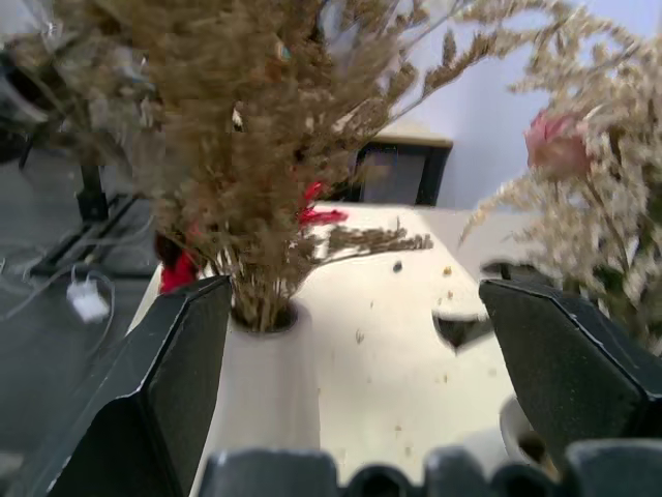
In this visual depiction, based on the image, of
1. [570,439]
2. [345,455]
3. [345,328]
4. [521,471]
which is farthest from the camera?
[345,328]

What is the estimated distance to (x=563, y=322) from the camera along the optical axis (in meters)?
0.073

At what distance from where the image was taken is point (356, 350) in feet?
1.333

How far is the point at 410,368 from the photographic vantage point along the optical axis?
0.392 metres

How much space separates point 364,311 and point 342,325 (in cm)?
4.0

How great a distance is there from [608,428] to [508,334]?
3.0 cm

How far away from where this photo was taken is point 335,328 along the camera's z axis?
43.3 cm

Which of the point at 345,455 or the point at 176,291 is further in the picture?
the point at 345,455

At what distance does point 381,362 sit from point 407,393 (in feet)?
0.138

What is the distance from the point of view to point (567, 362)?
0.234ft

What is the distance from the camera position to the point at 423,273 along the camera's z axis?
0.563 metres

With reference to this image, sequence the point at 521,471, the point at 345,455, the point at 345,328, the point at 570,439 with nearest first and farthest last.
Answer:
the point at 521,471 → the point at 570,439 → the point at 345,455 → the point at 345,328

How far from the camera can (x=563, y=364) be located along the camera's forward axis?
0.072 meters

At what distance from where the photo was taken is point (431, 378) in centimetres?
38.3

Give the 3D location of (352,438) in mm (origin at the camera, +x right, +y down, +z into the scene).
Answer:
(20, 146, 313)

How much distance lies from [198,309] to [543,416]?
69 mm

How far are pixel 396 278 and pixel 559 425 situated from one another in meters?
0.471

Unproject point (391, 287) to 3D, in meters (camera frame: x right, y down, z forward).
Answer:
(0.083, 0.049, 0.521)

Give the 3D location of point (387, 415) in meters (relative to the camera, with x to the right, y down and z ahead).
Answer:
(0.051, 0.138, 0.338)

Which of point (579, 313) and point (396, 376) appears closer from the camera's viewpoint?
point (579, 313)

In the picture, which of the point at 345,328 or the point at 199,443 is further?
the point at 345,328

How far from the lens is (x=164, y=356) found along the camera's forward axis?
6.2 centimetres
